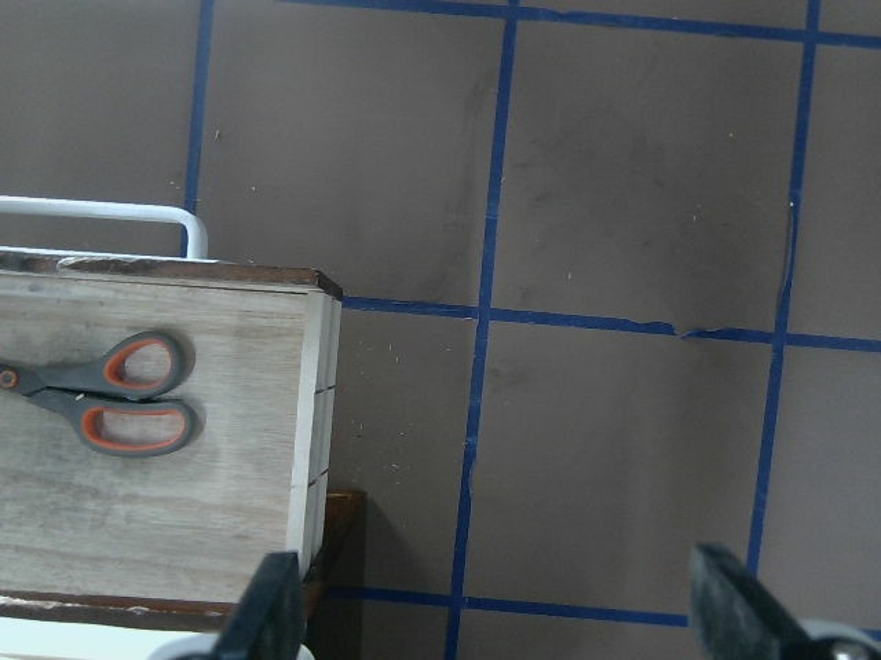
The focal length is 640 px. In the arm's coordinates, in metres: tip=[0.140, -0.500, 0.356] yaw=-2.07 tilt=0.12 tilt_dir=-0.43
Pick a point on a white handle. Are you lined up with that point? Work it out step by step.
White handle: pixel (65, 206)
Spot straight below the gripper: (467, 411)
Gap right in the image ~ -0.241 m
Gap up in the image ~ 0.144 m
Image right, in the arm's axes = (cos(yaw), sin(yaw)) = (cos(-2.07), sin(-2.07)) = (-0.479, -0.878)
Image up, in the arm's axes = (-sin(yaw), cos(yaw)) = (0.878, -0.479)
Move = gap right * image right + gap up * image up = -0.241 * (-0.479, -0.878) + 0.144 * (0.878, -0.479) = (0.242, 0.143) m
Goal = tip + move = (0.140, -0.500) + (0.242, 0.143) = (0.382, -0.357) m
Distance to move = sqrt(0.242**2 + 0.143**2) = 0.281 m
Lined up (within 0.02 m)? 0.281 >= 0.02, so no
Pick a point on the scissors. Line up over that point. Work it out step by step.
Scissors: pixel (117, 422)
Spot straight below the gripper: (467, 411)
Gap right in the image ~ -0.218 m
Gap up in the image ~ 0.012 m
Image right, in the arm's axes = (cos(yaw), sin(yaw)) = (cos(-2.07), sin(-2.07)) = (-0.479, -0.878)
Image up, in the arm's axes = (-sin(yaw), cos(yaw)) = (0.878, -0.479)
Move = gap right * image right + gap up * image up = -0.218 * (-0.479, -0.878) + 0.012 * (0.878, -0.479) = (0.115, 0.186) m
Goal = tip + move = (0.140, -0.500) + (0.115, 0.186) = (0.255, -0.314) m
Distance to move = sqrt(0.115**2 + 0.186**2) = 0.219 m
Lined up before the move (within 0.02 m)? 0.219 >= 0.02, so no
